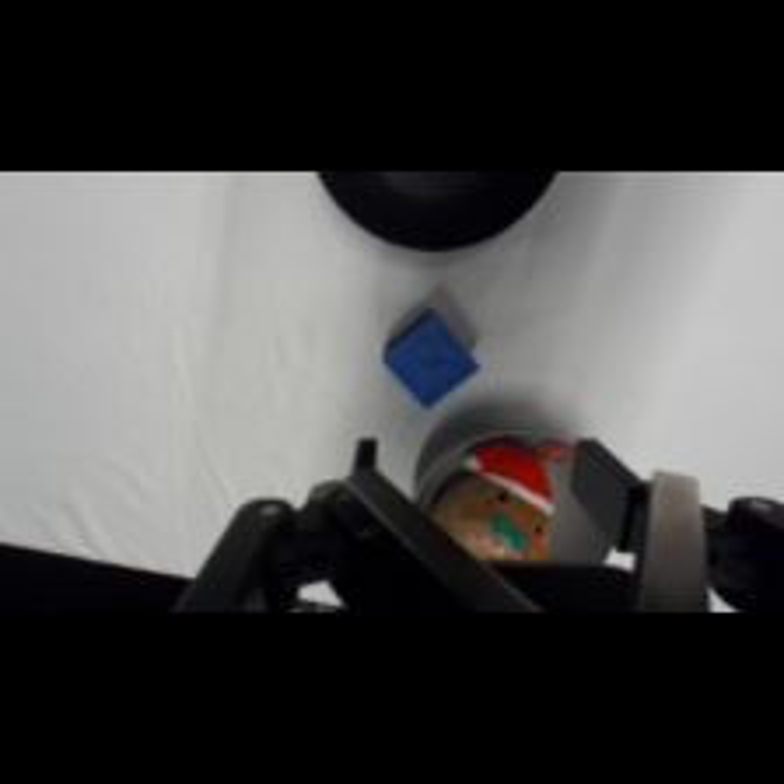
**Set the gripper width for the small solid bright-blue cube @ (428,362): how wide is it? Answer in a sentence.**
It measures about 0.051 m.

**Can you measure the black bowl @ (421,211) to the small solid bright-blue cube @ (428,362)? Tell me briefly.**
Looks like 0.119 m.

